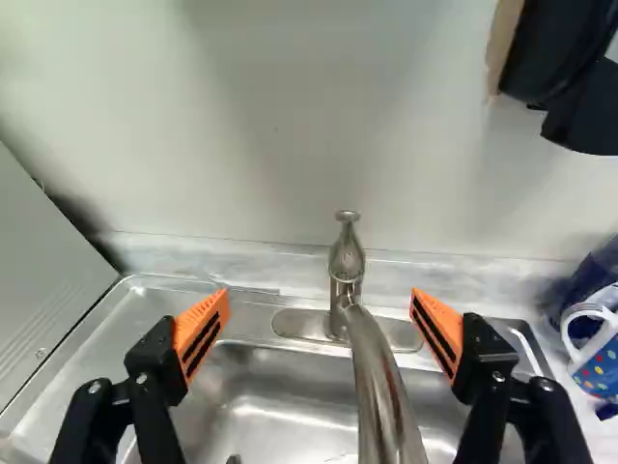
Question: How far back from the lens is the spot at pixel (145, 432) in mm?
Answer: 83mm

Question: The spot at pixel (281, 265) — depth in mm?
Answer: 449mm

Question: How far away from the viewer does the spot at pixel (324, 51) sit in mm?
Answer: 240mm

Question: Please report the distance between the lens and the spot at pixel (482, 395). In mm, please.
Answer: 96mm

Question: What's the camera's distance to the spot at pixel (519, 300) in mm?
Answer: 402mm

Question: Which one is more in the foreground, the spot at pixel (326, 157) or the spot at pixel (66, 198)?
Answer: the spot at pixel (326, 157)

